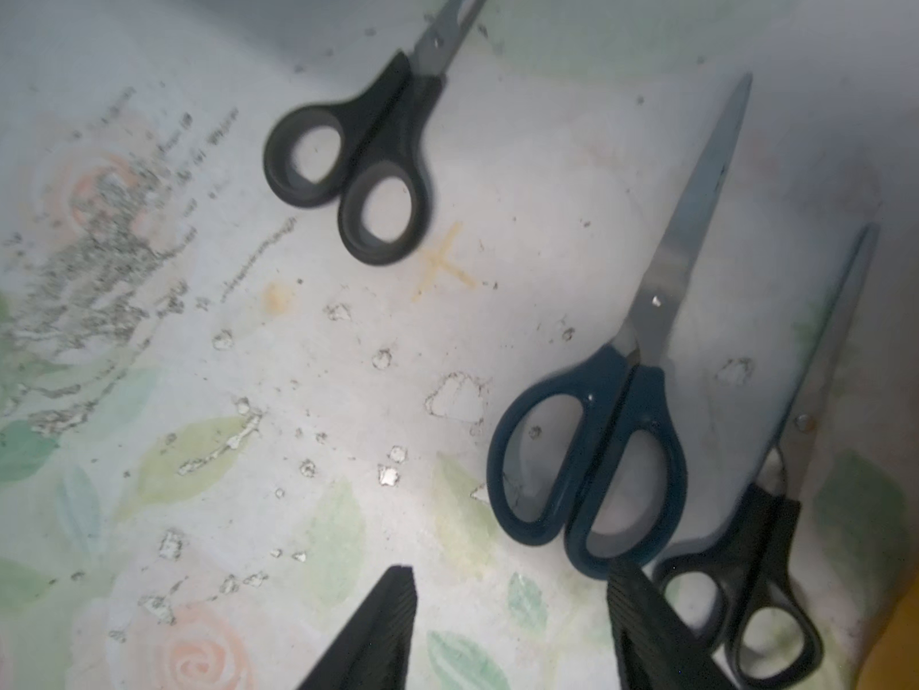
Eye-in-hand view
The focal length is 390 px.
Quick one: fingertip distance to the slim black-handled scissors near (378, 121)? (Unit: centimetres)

14.5 centimetres.

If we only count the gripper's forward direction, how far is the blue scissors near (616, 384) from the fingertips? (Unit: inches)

2.2 inches.

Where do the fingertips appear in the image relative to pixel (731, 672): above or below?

Above.

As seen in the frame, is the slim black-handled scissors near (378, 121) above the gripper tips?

Yes.

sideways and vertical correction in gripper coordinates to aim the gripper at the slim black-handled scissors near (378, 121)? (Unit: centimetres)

Left by 4.6 centimetres / up by 9.6 centimetres.

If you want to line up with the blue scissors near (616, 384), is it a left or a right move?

Right.

